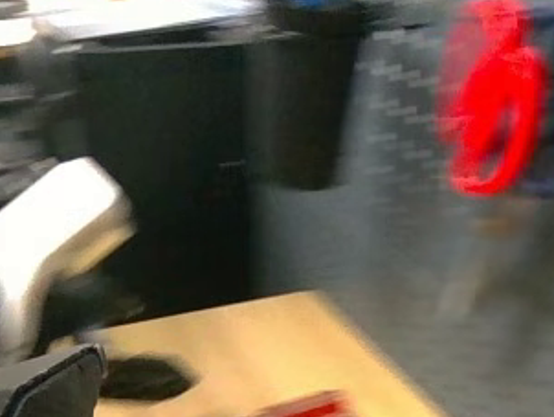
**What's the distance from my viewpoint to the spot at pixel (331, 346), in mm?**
586

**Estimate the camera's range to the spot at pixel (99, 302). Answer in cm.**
39.9

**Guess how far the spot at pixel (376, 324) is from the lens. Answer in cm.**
61.2

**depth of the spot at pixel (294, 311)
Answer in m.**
0.639

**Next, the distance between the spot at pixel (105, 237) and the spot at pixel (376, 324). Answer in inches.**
11.6

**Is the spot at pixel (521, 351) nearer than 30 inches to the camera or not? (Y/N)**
Y

